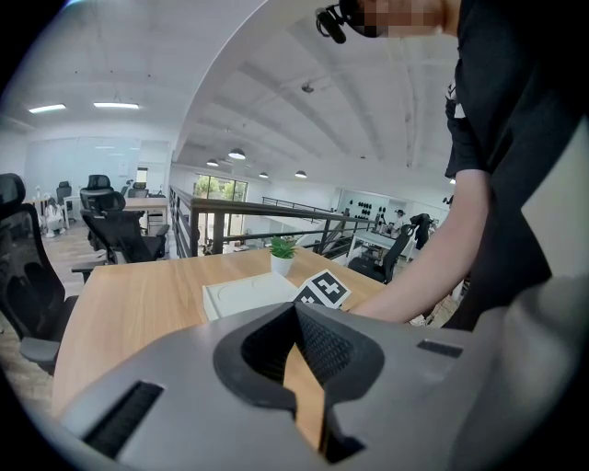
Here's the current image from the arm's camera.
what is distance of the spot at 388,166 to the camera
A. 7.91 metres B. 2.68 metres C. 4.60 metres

C

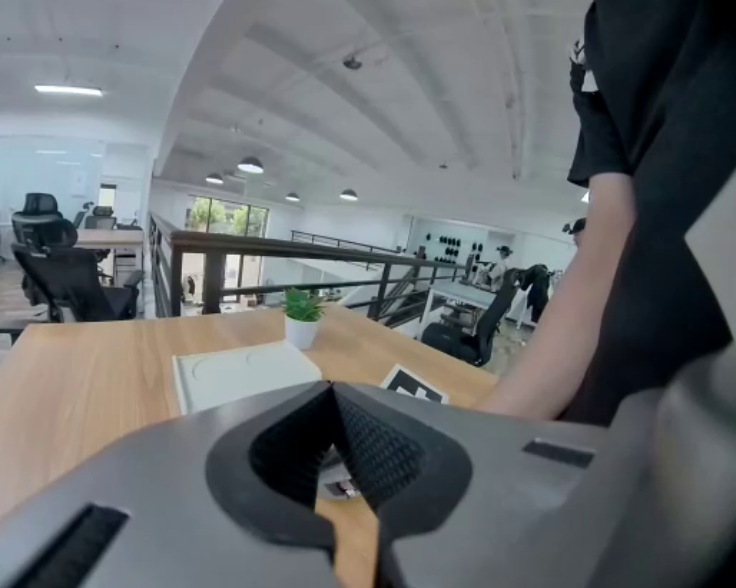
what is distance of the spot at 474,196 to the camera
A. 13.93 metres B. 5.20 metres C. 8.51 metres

B

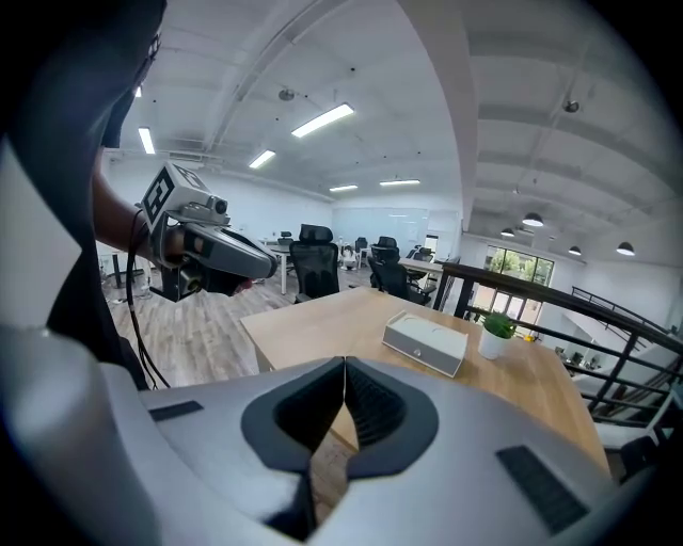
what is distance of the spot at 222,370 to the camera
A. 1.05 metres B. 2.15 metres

A

